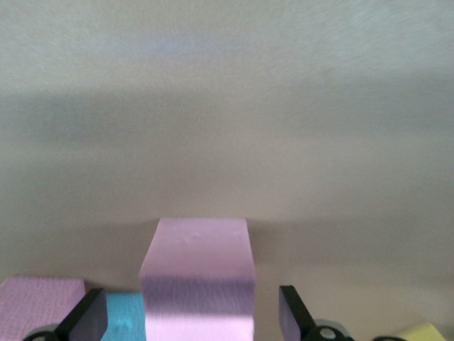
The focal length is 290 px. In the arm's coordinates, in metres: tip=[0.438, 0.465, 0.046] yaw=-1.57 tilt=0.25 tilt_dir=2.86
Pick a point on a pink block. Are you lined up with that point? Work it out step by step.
Pink block: pixel (197, 285)
Going straight down, the gripper lands at: (193, 290)
Error right in the picture ≈ 0.003 m
Error up in the picture ≈ 0.015 m
Picture right, in the arm's axes = (cos(yaw), sin(yaw)) = (cos(-1.57), sin(-1.57)) = (0.001, -1.000)
Picture up, in the arm's axes = (-sin(yaw), cos(yaw)) = (1.000, 0.001)
Move = error right * picture right + error up * picture up = 0.003 * (0.001, -1.000) + 0.015 * (1.000, 0.001) = (0.015, -0.003) m
Target = tip + move = (0.438, 0.465) + (0.015, -0.003) = (0.453, 0.462) m
Length of the move = sqrt(0.015^2 + (-0.003)^2) = 0.015 m
Lined up (within 0.02 m)? 0.015 < 0.02, so yes
